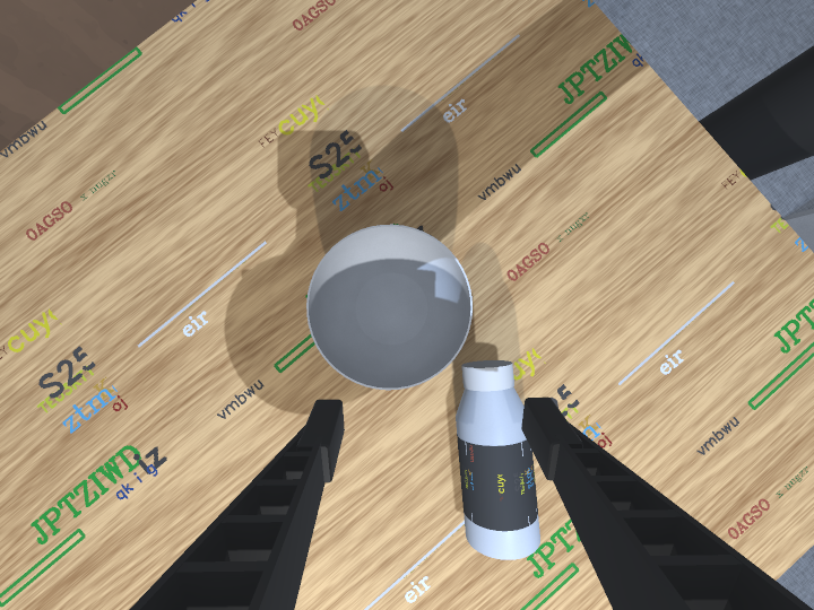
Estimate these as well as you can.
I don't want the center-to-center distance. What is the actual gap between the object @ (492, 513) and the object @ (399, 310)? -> 1.3 centimetres
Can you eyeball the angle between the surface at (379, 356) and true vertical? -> 45 deg
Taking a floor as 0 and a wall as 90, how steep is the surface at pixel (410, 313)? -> 0 deg
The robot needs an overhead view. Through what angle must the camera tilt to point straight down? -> 3 deg
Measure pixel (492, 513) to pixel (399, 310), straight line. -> 12.7 centimetres
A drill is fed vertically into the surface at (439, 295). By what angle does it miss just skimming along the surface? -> 45 deg
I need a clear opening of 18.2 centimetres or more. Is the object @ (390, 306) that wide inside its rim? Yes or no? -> no
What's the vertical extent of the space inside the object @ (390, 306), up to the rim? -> 4.2 centimetres
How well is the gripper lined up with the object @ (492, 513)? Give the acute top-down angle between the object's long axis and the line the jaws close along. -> 86 deg
